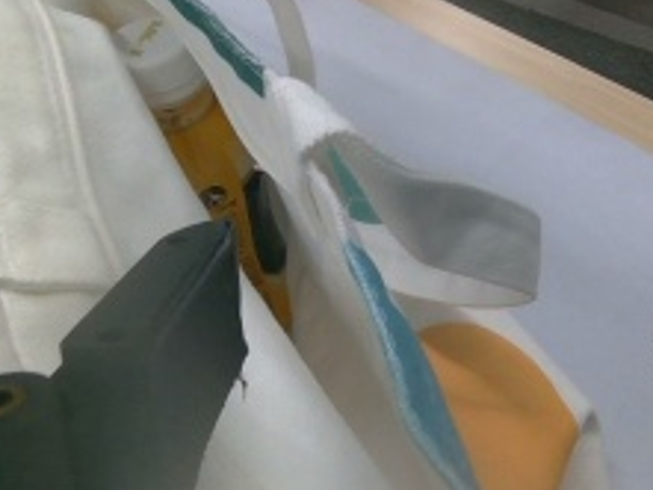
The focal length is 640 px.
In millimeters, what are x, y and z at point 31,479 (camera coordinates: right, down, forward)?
(-24, 19, 56)

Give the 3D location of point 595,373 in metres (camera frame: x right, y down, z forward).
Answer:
(0.131, 0.063, 0.302)

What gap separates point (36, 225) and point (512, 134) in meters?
0.332

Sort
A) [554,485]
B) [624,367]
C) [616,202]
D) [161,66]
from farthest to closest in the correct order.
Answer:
[616,202] > [624,367] > [554,485] > [161,66]

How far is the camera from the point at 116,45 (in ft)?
0.712

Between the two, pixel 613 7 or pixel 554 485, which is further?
pixel 613 7

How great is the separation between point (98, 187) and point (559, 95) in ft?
1.236

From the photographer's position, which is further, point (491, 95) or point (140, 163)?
point (491, 95)

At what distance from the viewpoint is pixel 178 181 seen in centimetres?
18.9

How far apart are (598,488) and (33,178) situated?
0.235 metres

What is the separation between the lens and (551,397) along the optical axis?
0.260 m

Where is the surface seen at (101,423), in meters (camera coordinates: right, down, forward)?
(-0.023, 0.018, 0.069)

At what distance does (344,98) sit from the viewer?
450 mm

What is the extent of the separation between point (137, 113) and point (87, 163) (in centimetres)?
3.0

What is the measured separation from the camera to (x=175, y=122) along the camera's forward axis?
231mm

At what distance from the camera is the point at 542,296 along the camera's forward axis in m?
0.333

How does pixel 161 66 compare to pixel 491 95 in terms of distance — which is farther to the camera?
pixel 491 95

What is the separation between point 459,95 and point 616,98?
0.382 feet

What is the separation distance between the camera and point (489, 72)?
455mm

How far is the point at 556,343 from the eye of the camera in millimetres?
314

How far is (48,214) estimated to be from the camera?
14.9cm

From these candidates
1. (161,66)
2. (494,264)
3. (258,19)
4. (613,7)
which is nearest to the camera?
(494,264)
